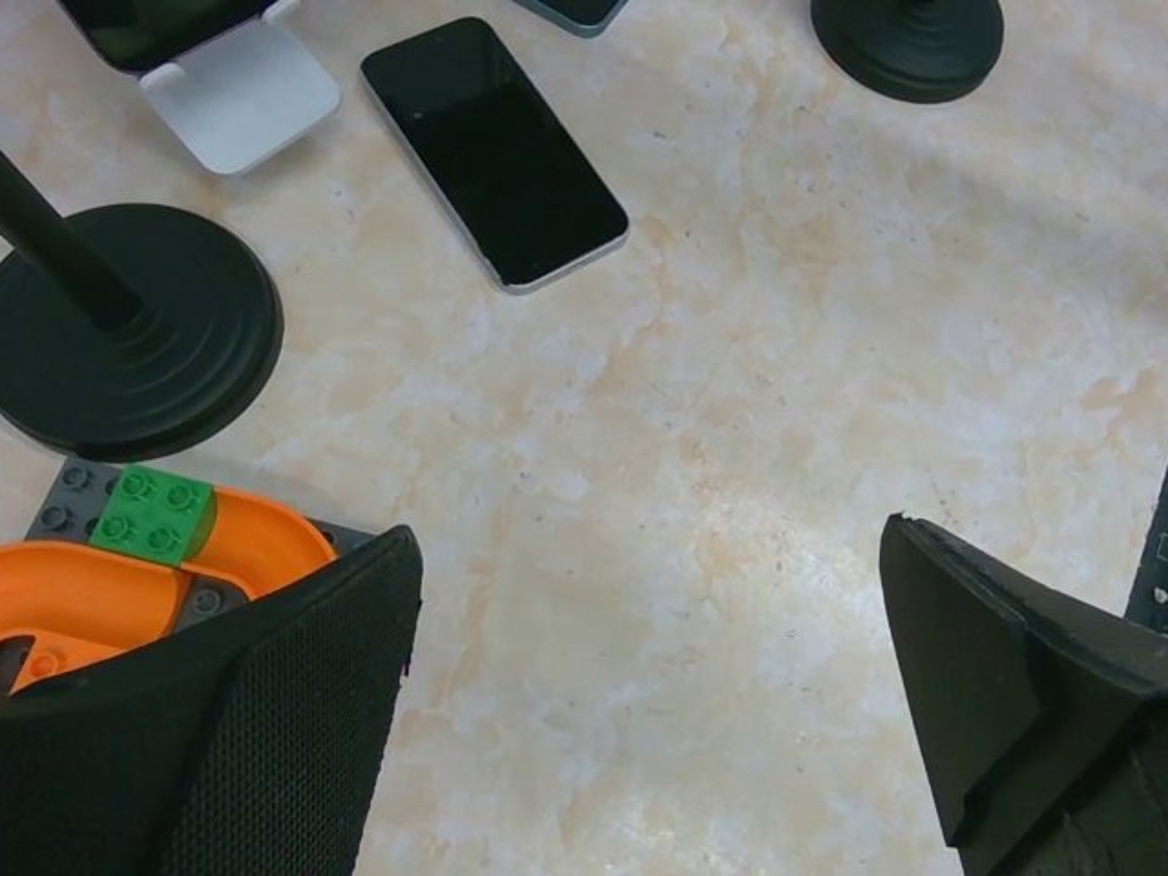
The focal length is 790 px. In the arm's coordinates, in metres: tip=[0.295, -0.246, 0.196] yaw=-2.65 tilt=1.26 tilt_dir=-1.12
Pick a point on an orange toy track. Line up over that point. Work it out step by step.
Orange toy track: at (70, 594)
Spot straight below the gripper: (609, 654)
Error right in the image ~ -0.188 m
Error up in the image ~ 0.012 m
Image right, in the arm's axes = (cos(yaw), sin(yaw)) = (cos(-2.65), sin(-2.65)) = (-0.882, -0.472)
Image up, in the arm's axes = (-sin(yaw), cos(yaw)) = (0.472, -0.882)
Move = error right * image right + error up * image up = -0.188 * (-0.882, -0.472) + 0.012 * (0.472, -0.882) = (0.171, 0.078) m
New position = tip + move = (0.295, -0.246) + (0.171, 0.078) = (0.466, -0.168) m
Length of the move = sqrt(0.171**2 + 0.078**2) = 0.188 m
Lined up before moving (within 0.02 m)? 0.188 >= 0.02, so no
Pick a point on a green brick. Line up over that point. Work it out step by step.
Green brick: at (156, 521)
Spot straight below the gripper: (609, 654)
Error right in the image ~ -0.164 m
Error up in the image ~ 0.038 m
Image right, in the arm's axes = (cos(yaw), sin(yaw)) = (cos(-2.65), sin(-2.65)) = (-0.882, -0.472)
Image up, in the arm's axes = (-sin(yaw), cos(yaw)) = (0.472, -0.882)
Move = error right * image right + error up * image up = -0.164 * (-0.882, -0.472) + 0.038 * (0.472, -0.882) = (0.163, 0.044) m
New position = tip + move = (0.295, -0.246) + (0.163, 0.044) = (0.458, -0.202) m
Length of the move = sqrt(0.163**2 + 0.044**2) = 0.169 m
Lined up before moving (within 0.02 m)? 0.169 >= 0.02, so no
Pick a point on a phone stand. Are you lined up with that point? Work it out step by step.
Phone stand: at (128, 309)
Spot straight below the gripper: (609, 654)
Error right in the image ~ -0.194 m
Error up in the image ~ 0.123 m
Image right, in the arm's axes = (cos(yaw), sin(yaw)) = (cos(-2.65), sin(-2.65)) = (-0.882, -0.472)
Image up, in the arm's axes = (-sin(yaw), cos(yaw)) = (0.472, -0.882)
Move = error right * image right + error up * image up = -0.194 * (-0.882, -0.472) + 0.123 * (0.472, -0.882) = (0.229, -0.017) m
New position = tip + move = (0.295, -0.246) + (0.229, -0.017) = (0.524, -0.263) m
Length of the move = sqrt(0.229**2 + (-0.017)**2) = 0.230 m
Lined up (within 0.02 m)? 0.230 >= 0.02, so no
